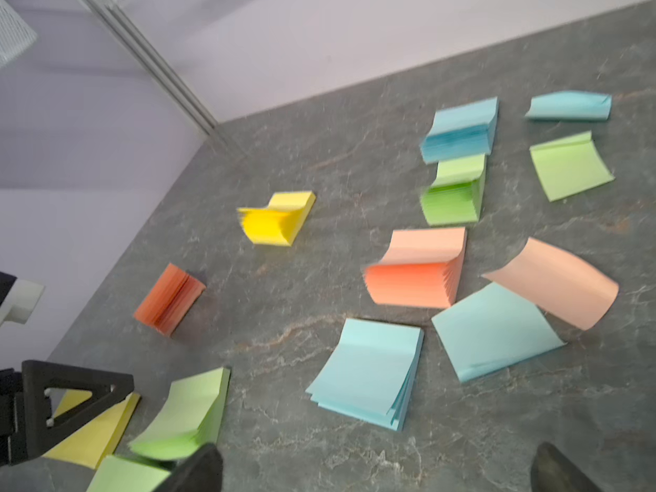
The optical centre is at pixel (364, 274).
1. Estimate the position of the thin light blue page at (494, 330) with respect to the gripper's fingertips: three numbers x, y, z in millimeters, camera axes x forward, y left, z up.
(180, -94, 4)
